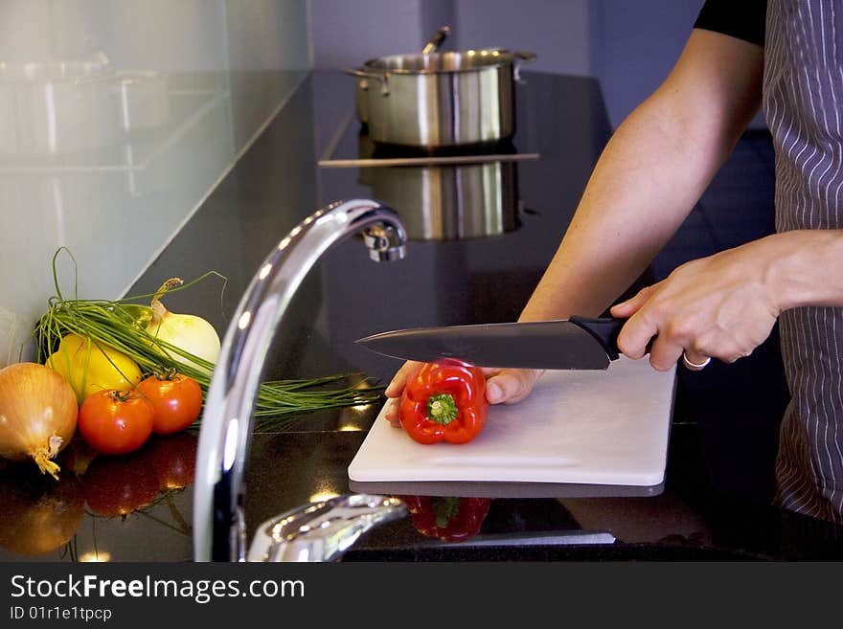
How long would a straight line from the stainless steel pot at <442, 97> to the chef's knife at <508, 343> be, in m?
1.192 meters
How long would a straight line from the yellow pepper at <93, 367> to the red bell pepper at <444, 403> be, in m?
0.313 meters
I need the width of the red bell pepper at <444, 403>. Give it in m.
0.079 meters
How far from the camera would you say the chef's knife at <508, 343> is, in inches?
58.2 inches
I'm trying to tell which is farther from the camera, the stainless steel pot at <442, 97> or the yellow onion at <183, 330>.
The stainless steel pot
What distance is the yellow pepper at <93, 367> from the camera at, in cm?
152.0 centimeters
